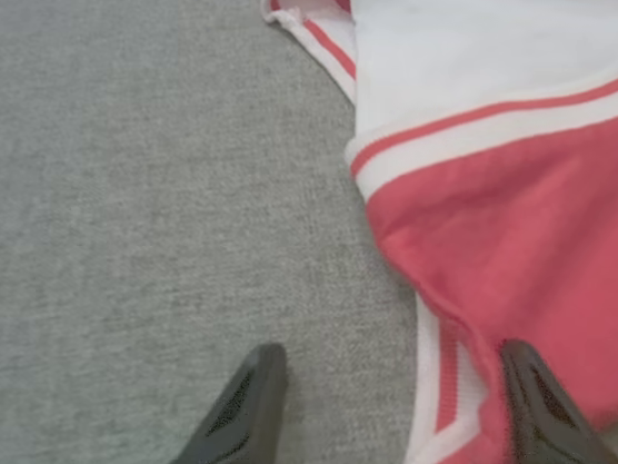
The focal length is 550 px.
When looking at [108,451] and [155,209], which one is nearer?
[108,451]

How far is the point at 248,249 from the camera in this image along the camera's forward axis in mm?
118

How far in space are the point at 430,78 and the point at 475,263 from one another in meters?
0.06

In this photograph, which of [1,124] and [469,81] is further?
[1,124]

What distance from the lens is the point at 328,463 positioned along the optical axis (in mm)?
87

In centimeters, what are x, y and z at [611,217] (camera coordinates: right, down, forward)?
(6.2, -0.4, 10.5)

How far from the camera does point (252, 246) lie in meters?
0.12

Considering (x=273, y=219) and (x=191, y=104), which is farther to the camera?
(x=191, y=104)

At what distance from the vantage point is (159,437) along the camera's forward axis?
0.09 m

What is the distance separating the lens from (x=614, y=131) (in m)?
0.11

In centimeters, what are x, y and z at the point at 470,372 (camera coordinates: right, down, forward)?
(2.9, 2.5, 9.3)

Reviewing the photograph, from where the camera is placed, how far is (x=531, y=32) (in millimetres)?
142

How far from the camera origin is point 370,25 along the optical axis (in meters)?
0.16

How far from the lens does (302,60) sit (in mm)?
164

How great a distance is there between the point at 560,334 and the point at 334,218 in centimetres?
5.4

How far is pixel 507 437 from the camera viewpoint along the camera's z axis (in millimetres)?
81

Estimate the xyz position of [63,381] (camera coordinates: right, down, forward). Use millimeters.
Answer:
(-44, 27, 102)

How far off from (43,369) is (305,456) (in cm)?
5.1

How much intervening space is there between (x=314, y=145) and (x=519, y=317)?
0.07m

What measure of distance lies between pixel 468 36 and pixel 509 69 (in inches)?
0.68

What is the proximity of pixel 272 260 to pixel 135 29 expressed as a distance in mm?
105

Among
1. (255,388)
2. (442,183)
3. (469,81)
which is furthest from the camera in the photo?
(469,81)

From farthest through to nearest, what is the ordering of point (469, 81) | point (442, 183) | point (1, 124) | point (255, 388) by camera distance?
1. point (1, 124)
2. point (469, 81)
3. point (442, 183)
4. point (255, 388)
